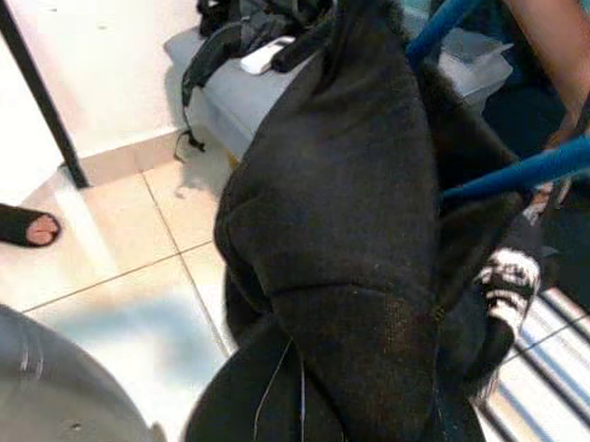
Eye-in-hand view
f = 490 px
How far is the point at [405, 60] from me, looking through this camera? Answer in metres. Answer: Looks like 0.093 metres.
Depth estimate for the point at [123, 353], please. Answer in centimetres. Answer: It's 86.3 centimetres away.
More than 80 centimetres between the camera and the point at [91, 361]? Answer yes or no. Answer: No.
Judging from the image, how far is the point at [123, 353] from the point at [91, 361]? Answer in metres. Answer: Estimated: 0.525 metres.
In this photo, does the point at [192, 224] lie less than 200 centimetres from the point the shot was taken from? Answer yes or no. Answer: Yes.
